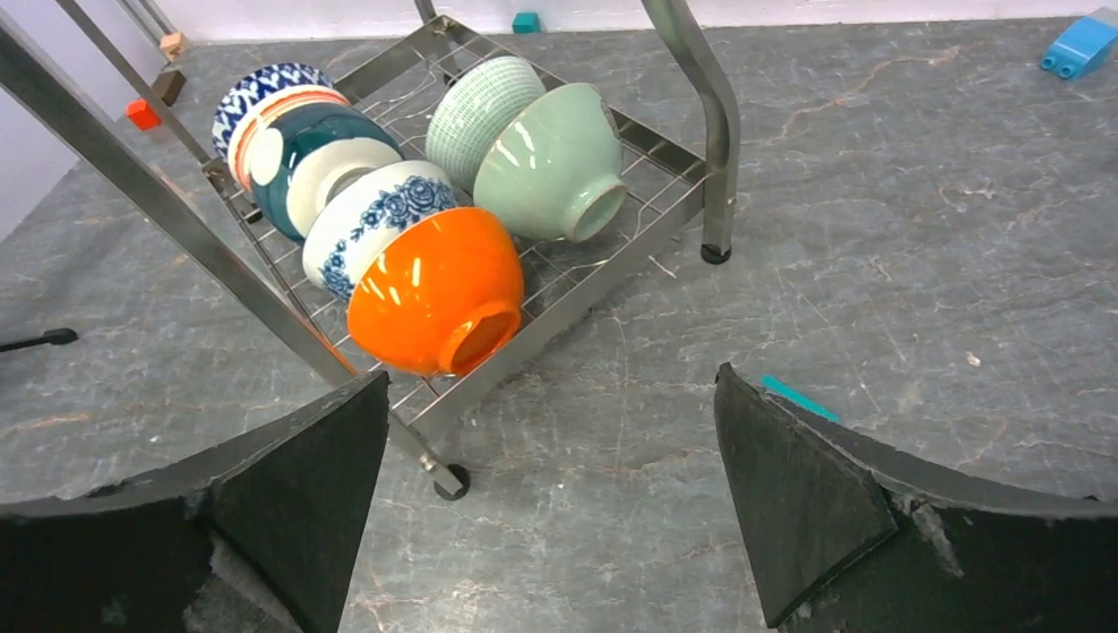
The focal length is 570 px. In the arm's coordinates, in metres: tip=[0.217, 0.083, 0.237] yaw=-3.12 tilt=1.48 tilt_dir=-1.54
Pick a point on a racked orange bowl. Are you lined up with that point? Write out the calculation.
Racked orange bowl: pixel (437, 300)
Where the gripper would land if lowered straight down: (629, 559)
Offset right in the picture: about -0.085 m
Offset up in the picture: about 0.112 m
Picture right, in the arm's axes = (cos(yaw), sin(yaw)) = (cos(-3.12), sin(-3.12)) = (-1.000, -0.022)
Picture up, in the arm's axes = (-sin(yaw), cos(yaw)) = (0.022, -1.000)
Move = offset right * picture right + offset up * picture up = -0.085 * (-1.000, -0.022) + 0.112 * (0.022, -1.000) = (0.087, -0.110) m
Target = tip + move = (0.217, 0.083) + (0.087, -0.110) = (0.304, -0.027) m
Length of the move = sqrt(0.087^2 + (-0.110)^2) = 0.140 m
Lined up (within 0.02 m)? 0.140 >= 0.02, so no
